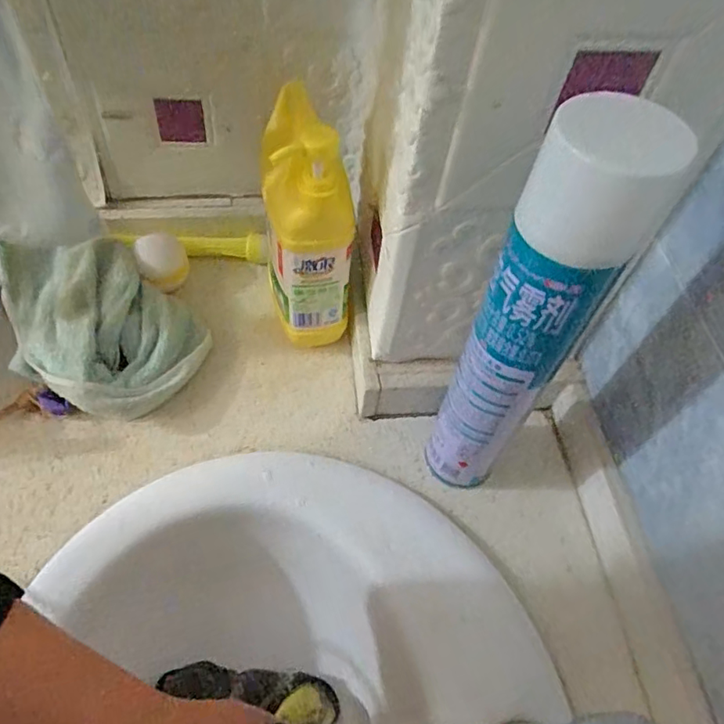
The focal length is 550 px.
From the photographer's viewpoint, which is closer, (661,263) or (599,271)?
(599,271)

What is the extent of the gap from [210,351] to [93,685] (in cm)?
32.1

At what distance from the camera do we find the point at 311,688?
1.608ft

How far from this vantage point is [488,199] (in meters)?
0.382

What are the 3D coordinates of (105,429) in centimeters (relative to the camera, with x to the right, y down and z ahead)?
(-24.6, 6.5, 51.5)

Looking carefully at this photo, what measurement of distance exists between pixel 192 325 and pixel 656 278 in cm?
41.4

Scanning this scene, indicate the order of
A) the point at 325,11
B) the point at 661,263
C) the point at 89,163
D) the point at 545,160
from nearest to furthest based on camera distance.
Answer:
the point at 545,160 < the point at 661,263 < the point at 325,11 < the point at 89,163

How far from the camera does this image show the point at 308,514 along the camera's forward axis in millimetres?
477

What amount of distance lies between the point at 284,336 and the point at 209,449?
148 millimetres

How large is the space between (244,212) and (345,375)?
23.1 cm

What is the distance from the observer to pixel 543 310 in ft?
1.020

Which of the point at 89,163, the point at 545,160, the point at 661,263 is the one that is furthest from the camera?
the point at 89,163

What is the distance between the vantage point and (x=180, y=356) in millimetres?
535

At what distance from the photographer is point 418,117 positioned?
330 mm

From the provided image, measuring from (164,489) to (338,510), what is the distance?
15.6cm

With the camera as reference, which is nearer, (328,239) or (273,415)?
(328,239)

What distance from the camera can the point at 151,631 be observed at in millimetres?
478

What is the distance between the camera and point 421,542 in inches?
18.54

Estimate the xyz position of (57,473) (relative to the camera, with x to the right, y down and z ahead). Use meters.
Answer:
(-0.282, 0.103, 0.494)

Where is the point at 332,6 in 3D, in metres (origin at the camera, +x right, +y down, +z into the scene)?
(-0.026, -0.300, 0.473)

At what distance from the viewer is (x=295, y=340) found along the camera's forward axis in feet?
1.943

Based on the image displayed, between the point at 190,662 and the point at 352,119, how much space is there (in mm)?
547

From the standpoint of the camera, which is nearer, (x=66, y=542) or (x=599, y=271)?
(x=599, y=271)
